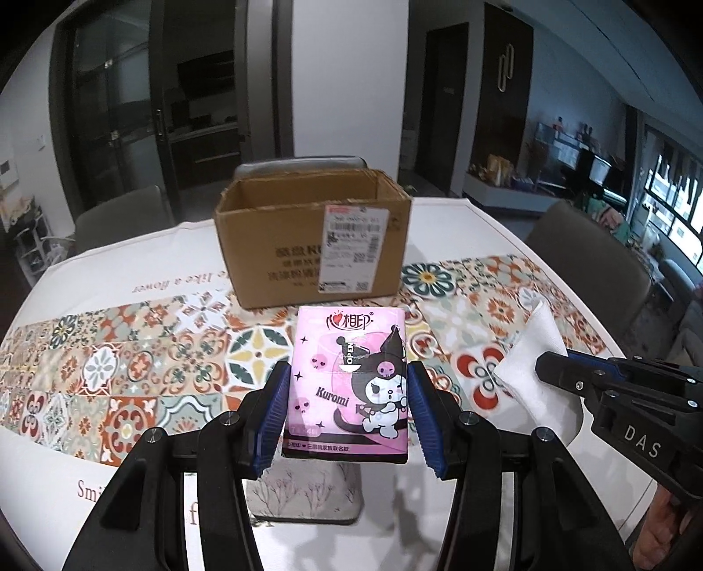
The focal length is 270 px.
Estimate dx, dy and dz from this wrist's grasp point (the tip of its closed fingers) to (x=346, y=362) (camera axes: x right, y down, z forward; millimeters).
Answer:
(-1, -8, -18)

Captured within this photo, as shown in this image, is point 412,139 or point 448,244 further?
point 412,139

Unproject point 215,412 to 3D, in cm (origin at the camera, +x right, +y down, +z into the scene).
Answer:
(-14.4, 12.3, 25.0)

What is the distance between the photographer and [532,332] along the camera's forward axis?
142 mm

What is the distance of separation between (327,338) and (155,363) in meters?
0.307

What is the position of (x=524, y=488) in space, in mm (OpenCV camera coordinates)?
(52, 56, 52)

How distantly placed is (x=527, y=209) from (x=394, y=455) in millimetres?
2922

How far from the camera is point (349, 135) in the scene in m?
1.225

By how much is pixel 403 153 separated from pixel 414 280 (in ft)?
11.181

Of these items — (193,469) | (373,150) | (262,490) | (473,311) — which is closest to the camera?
(193,469)

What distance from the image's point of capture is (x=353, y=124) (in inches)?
46.71

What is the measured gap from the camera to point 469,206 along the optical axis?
2.233ft

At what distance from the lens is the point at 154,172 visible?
80.81 inches

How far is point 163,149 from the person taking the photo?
41.71 inches

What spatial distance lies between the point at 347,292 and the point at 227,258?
0.165 meters

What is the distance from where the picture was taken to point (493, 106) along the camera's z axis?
1.767 metres

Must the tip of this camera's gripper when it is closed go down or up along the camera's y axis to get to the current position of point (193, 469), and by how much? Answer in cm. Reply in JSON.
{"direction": "down", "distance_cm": 1.9}

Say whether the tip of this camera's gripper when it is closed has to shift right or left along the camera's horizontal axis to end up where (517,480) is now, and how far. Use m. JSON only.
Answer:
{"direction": "right", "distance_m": 0.054}

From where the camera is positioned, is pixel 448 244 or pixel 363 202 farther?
pixel 448 244

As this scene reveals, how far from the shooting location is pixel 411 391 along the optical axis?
0.341 feet

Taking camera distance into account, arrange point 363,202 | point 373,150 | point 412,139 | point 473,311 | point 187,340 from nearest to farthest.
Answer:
point 363,202 < point 187,340 < point 473,311 < point 373,150 < point 412,139

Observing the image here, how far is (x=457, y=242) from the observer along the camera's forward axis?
524 mm

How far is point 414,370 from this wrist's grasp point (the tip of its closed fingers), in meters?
0.037

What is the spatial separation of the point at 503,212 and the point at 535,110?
129.9 cm

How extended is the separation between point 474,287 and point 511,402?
0.212 meters

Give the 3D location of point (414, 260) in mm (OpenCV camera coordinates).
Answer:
(116, -68, 466)

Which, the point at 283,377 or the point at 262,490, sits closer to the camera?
the point at 283,377
